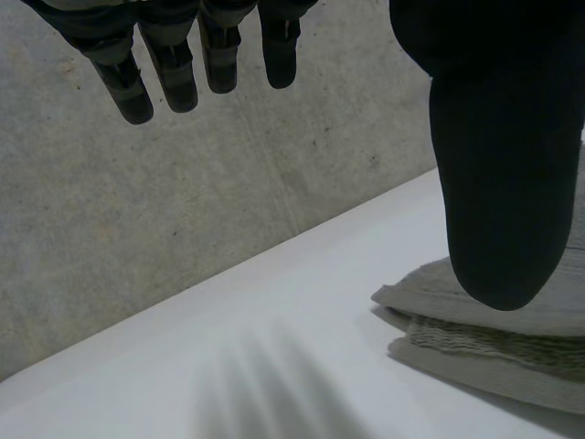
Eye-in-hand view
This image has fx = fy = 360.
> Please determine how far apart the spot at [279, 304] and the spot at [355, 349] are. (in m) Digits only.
0.148
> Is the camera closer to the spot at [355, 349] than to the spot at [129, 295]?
yes
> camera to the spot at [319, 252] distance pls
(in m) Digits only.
0.605
